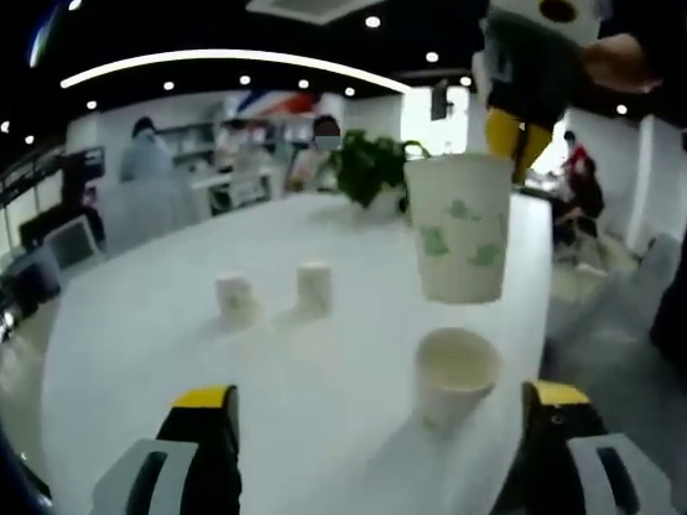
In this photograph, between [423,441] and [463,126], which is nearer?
[423,441]

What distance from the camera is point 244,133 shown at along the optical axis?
4.655m

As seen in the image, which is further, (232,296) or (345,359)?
(232,296)

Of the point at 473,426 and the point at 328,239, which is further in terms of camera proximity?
the point at 328,239

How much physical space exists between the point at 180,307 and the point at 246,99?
5601 millimetres

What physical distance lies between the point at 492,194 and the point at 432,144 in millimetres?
5697

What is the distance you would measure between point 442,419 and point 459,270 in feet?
0.456

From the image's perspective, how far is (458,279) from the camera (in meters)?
0.137

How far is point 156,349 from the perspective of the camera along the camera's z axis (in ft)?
1.065

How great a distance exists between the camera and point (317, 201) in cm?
120.6

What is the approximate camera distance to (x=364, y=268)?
1.824ft

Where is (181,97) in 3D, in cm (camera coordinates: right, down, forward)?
(-312.8, -301.2, 356.0)

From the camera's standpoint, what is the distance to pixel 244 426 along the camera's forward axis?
0.225m

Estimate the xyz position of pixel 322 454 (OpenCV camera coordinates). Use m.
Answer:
(-0.026, 0.184, 0.197)

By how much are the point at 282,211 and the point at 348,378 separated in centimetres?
88.0

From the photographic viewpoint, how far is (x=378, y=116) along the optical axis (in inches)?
221.81

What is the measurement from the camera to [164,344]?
1.105 feet
